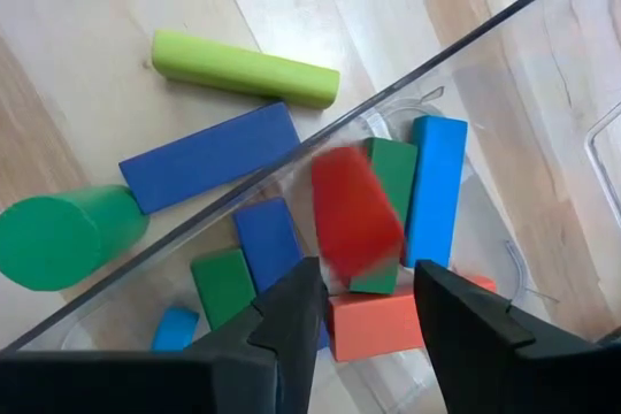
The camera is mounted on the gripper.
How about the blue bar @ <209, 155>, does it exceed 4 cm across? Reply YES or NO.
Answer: NO
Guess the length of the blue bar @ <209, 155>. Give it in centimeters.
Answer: Looks like 7.4 cm.
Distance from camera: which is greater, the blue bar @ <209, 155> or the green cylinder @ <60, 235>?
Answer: It would be the blue bar.
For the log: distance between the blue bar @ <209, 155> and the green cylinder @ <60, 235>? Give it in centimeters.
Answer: Roughly 6.5 cm.
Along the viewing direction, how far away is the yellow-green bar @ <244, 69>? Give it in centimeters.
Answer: Around 15.3 cm.
